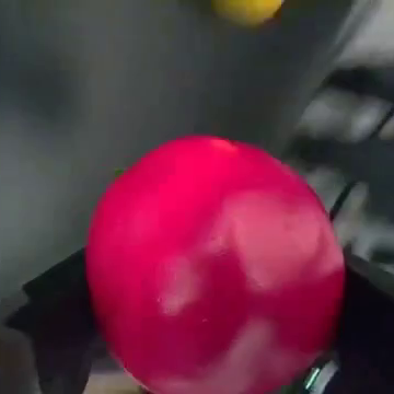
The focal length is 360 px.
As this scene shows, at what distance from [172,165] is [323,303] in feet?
0.136

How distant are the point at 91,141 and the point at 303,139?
0.181 meters

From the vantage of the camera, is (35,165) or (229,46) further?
(229,46)

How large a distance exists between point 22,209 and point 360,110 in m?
0.292

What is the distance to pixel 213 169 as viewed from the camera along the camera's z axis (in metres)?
0.070

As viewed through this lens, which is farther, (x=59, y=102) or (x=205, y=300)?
(x=59, y=102)

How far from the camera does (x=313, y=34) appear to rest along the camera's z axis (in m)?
0.261

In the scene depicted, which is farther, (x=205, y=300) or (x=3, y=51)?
(x=3, y=51)

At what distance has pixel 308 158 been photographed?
0.319 meters

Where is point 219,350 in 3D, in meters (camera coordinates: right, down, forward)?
(0.004, 0.028, 0.064)

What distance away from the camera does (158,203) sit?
68 millimetres

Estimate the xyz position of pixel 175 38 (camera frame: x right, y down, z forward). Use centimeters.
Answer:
(-1.3, -9.3, 20.9)

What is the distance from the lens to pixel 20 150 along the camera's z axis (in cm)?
19.0

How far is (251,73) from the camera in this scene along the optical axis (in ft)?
0.813

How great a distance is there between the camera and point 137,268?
65 mm

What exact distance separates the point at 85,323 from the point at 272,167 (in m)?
0.053

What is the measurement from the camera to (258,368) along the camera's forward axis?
0.220ft
